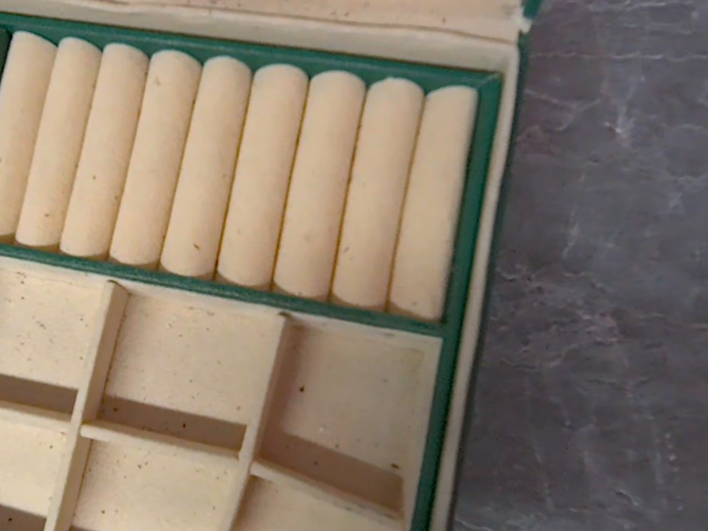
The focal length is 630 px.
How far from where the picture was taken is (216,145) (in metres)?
0.19

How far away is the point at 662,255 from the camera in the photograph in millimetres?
248

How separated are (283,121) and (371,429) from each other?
0.09 m

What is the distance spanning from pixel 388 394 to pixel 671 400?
0.11 meters

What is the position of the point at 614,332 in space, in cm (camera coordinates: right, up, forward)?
(8.4, -2.3, 24.1)

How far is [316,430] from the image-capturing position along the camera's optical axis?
7.25 inches

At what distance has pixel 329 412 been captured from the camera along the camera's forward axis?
0.18 m

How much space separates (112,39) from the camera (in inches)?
7.51

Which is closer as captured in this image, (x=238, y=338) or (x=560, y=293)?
(x=238, y=338)

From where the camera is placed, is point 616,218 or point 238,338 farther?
point 616,218

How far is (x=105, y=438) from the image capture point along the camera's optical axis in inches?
6.51

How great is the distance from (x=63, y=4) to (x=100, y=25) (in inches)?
0.48

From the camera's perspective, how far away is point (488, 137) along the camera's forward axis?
18.7 centimetres

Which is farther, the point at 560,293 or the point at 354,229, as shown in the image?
the point at 560,293

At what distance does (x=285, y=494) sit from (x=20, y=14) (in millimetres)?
160

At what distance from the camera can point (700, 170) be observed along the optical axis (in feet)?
0.84

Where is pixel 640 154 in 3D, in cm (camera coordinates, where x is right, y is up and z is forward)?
(9.4, 3.3, 25.5)

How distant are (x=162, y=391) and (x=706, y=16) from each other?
0.23 metres

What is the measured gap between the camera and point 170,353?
0.18 metres

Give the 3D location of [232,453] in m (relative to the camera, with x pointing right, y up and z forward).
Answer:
(-0.035, -0.050, 0.171)

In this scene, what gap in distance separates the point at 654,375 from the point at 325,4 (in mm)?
157
